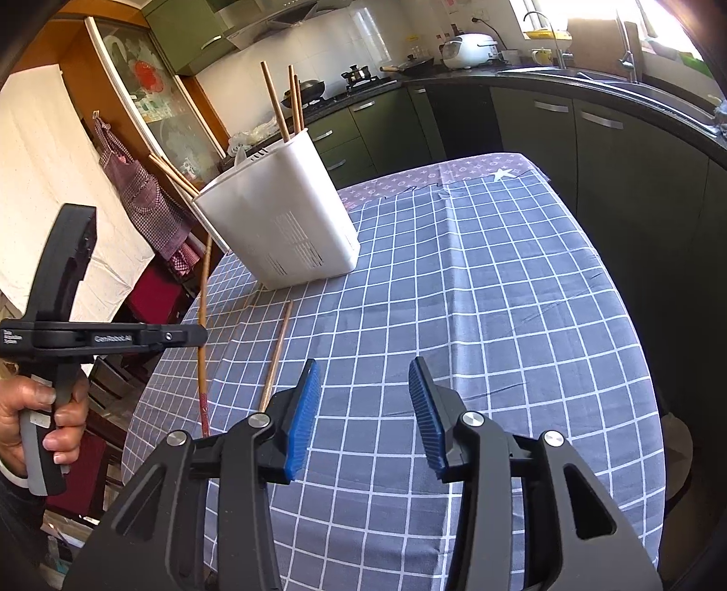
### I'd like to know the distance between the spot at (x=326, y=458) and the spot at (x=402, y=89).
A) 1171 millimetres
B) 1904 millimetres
B

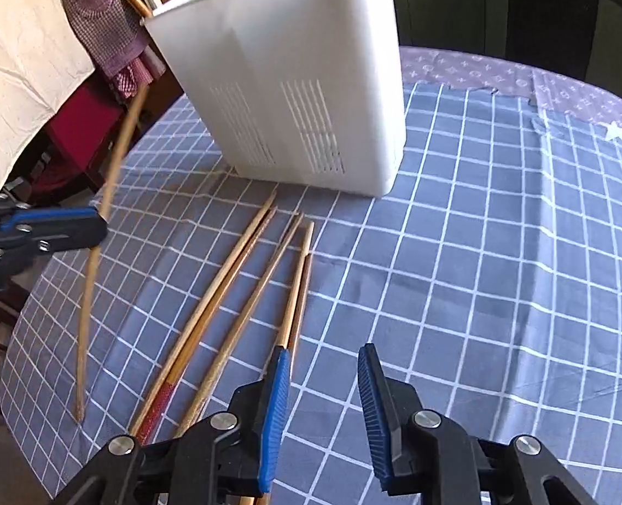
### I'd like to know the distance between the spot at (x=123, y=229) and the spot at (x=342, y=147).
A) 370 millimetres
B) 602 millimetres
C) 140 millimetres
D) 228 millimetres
D

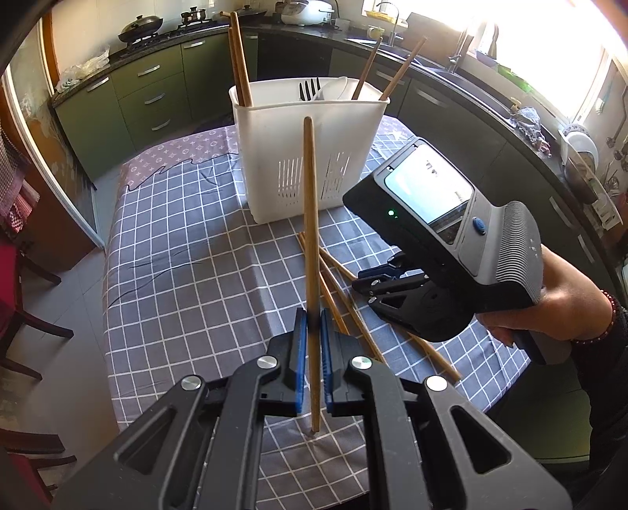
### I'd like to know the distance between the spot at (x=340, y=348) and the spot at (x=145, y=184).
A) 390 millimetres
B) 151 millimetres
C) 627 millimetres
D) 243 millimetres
A

